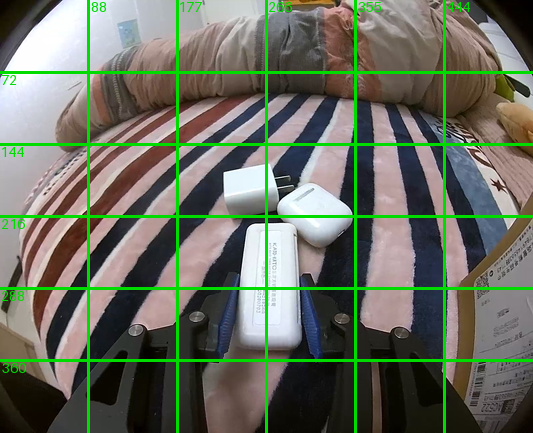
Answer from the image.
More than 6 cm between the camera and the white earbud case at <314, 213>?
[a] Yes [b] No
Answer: [a]
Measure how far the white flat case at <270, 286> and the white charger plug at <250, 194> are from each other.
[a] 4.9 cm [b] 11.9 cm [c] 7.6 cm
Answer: [c]
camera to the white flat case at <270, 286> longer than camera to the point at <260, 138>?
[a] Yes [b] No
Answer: [b]
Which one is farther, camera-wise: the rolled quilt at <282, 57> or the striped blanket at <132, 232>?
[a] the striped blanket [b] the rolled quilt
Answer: [b]
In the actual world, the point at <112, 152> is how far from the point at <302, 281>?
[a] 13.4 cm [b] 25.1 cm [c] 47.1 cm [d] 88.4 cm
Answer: [c]
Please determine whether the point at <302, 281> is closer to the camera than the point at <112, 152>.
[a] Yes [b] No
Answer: [a]
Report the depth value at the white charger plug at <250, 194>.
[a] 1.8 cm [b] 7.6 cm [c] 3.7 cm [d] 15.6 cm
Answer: [d]
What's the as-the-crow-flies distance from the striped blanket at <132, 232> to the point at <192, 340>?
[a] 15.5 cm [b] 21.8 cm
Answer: [a]
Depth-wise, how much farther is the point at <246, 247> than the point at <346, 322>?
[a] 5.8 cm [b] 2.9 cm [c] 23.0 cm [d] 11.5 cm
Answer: [a]
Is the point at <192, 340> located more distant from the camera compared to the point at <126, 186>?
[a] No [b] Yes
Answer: [a]
